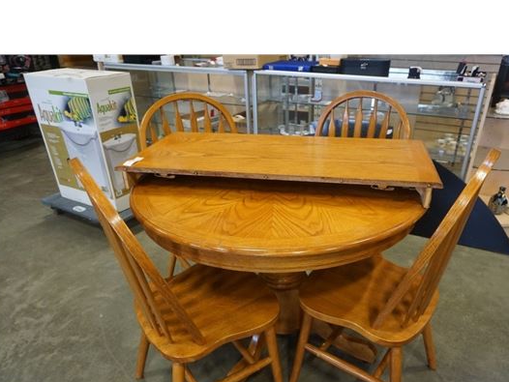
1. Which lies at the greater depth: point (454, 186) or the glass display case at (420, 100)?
the glass display case at (420, 100)
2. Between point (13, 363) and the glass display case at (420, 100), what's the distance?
306.9 cm
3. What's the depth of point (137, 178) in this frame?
210.1 cm
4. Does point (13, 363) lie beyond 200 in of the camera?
nope
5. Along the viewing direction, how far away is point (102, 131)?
321.4 cm
